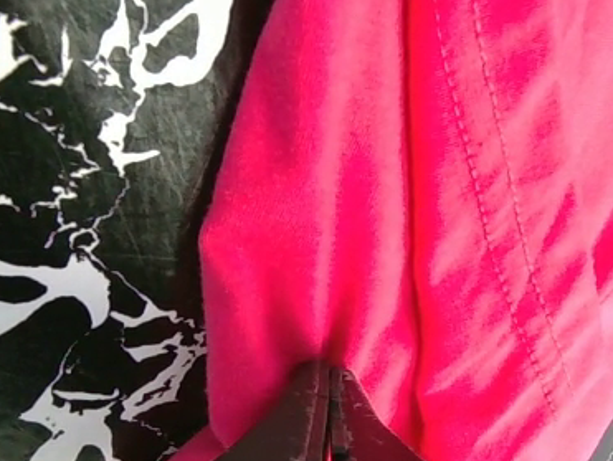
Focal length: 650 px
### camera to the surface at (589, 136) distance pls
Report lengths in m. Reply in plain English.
From the lens, the surface at (589, 136) is about 0.166 metres away.

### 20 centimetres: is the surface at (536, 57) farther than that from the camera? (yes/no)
No

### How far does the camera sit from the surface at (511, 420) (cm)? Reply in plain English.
The surface at (511, 420) appears at a camera distance of 16.6 centimetres.

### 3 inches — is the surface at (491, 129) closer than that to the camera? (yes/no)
No

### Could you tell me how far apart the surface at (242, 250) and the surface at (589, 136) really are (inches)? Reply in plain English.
The straight-line distance between the surface at (242, 250) and the surface at (589, 136) is 4.0 inches.

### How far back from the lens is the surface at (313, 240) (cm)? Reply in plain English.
The camera sees the surface at (313, 240) at a depth of 12.0 centimetres.

